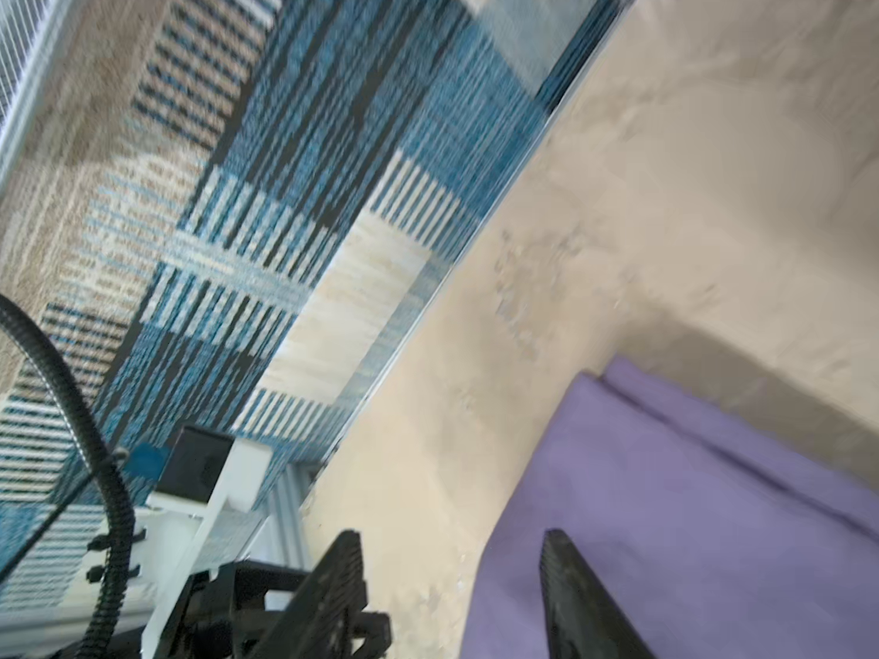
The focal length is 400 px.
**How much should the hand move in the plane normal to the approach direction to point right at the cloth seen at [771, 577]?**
right 16.4 centimetres, then down 10.8 centimetres

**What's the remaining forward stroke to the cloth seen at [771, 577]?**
6.8 centimetres

